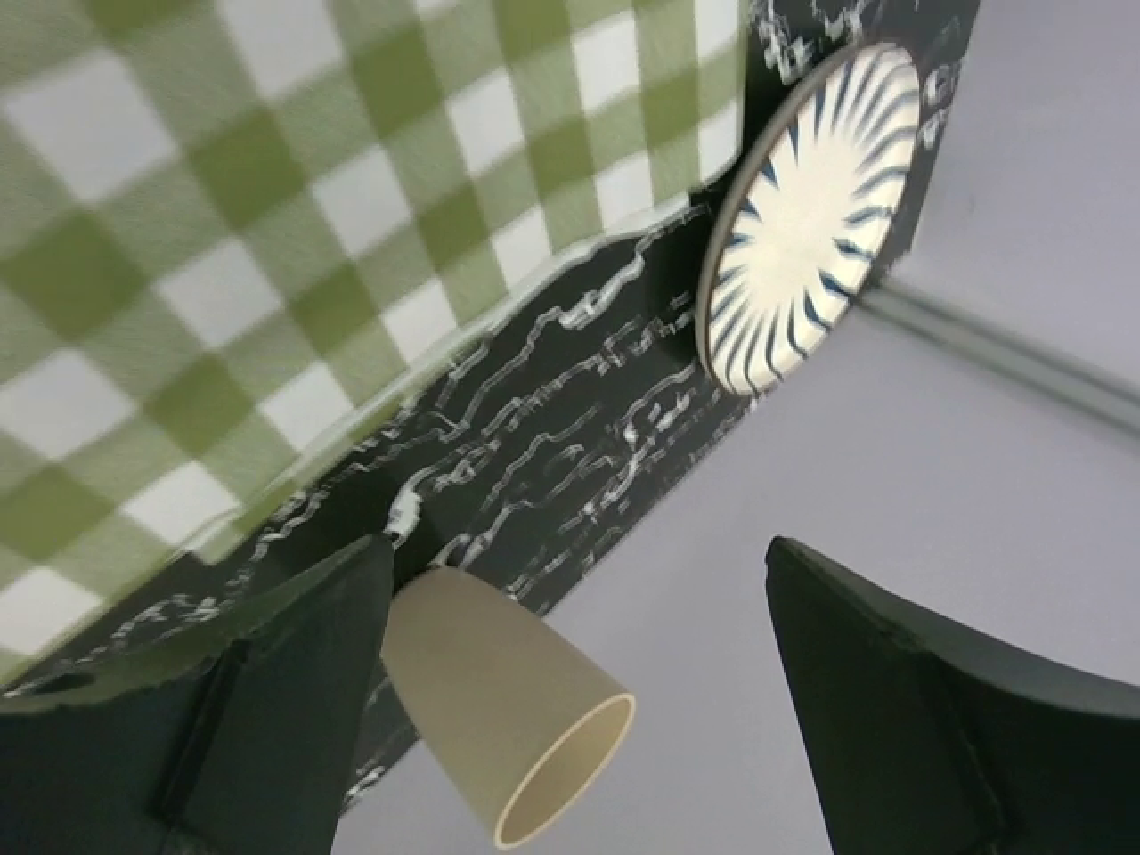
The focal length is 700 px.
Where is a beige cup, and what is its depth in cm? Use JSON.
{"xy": [517, 713], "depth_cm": 27.0}
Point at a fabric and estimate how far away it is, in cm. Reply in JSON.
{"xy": [271, 203], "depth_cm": 18.9}
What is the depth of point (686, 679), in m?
0.46
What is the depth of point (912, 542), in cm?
50.0
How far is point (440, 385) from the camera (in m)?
0.28
